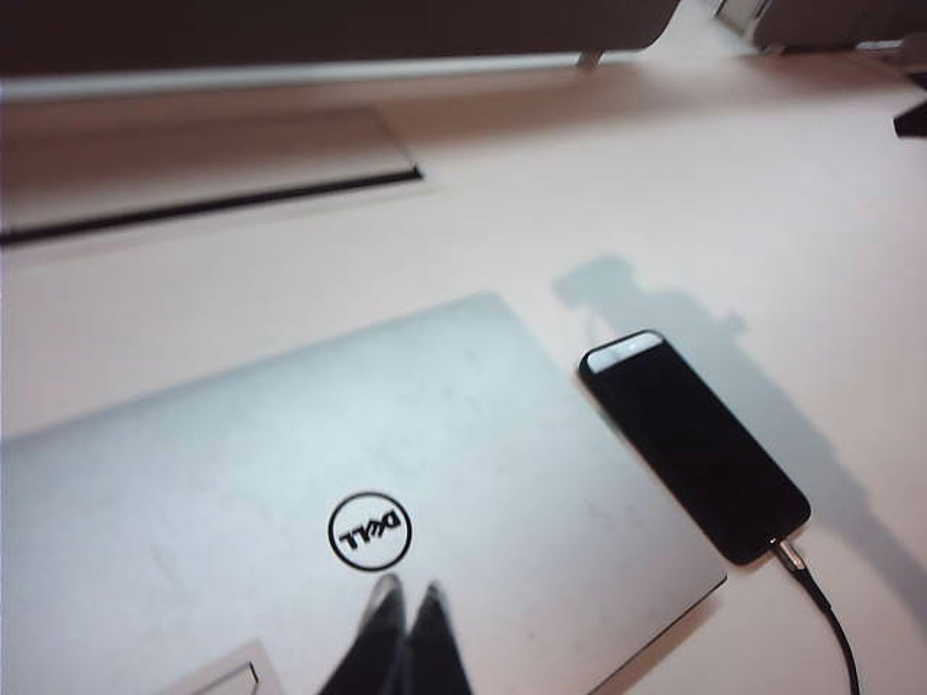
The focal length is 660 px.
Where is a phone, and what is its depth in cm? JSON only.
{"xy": [695, 448], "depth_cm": 41.6}
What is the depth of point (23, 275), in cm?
37.5
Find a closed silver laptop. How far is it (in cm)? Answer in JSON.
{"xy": [290, 494], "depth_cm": 31.6}
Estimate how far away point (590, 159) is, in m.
0.642
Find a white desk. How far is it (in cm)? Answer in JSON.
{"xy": [652, 190], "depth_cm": 63.9}
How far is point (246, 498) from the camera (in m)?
0.309
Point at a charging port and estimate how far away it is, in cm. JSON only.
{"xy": [775, 545], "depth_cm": 39.7}
